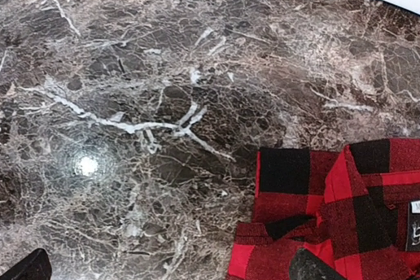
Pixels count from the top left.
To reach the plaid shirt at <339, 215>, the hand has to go right.
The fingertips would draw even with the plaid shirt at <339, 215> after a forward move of 5 cm.
